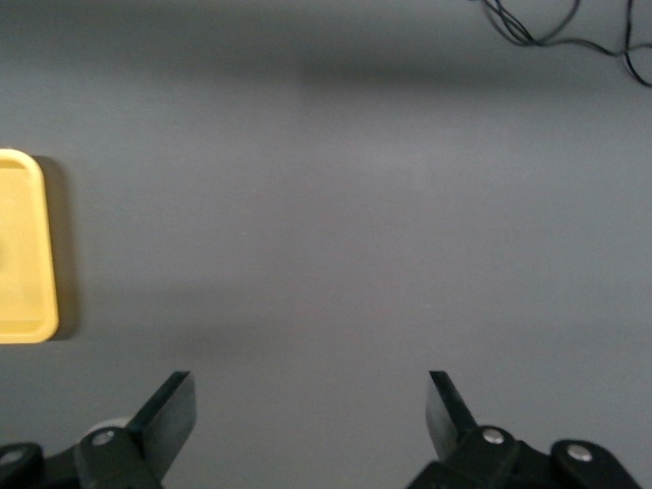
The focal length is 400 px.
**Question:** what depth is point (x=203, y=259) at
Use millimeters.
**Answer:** Estimated at 565 mm.

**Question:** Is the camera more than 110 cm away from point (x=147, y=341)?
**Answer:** no

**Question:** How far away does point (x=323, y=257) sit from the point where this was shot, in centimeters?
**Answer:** Close to 57.3 cm.

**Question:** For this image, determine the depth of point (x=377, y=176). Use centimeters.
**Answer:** Looks like 55.7 cm.

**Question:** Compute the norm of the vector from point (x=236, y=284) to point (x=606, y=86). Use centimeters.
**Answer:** Roughly 59.8 cm in a straight line.

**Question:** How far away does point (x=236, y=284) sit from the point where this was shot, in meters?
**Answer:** Somewhere near 0.574 m.

